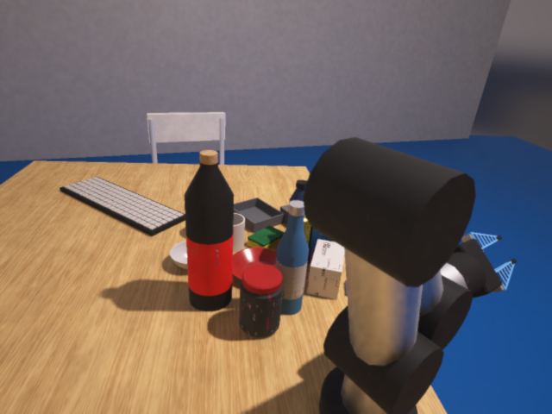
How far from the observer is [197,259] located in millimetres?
662

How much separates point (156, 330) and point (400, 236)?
1.759 ft

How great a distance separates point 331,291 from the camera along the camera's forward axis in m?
0.766

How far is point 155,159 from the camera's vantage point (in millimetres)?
2005

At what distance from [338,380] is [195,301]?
30.9 centimetres

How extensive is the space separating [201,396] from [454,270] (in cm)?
42.7

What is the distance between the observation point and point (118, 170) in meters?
1.343

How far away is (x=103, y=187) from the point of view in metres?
1.163

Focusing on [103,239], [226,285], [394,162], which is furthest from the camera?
[103,239]

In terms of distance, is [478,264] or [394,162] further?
[478,264]

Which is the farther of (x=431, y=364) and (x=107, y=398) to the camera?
(x=107, y=398)

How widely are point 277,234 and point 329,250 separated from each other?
18.4cm

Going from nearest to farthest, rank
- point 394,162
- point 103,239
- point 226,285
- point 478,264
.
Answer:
point 394,162 < point 478,264 < point 226,285 < point 103,239

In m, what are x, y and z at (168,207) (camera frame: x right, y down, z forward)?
(-0.317, 0.001, 1.072)

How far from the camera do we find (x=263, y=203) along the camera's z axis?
43.85 inches

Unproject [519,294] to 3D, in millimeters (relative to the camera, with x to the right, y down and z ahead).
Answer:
(1422, 511, 2118)

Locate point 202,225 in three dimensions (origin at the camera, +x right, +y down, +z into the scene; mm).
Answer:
(-128, 32, 629)

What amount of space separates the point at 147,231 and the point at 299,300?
464mm

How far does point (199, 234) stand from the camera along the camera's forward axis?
25.09 inches

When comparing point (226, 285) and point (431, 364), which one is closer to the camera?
point (431, 364)

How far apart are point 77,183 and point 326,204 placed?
3.584ft

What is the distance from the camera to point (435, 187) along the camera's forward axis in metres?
0.272

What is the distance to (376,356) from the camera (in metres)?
0.425
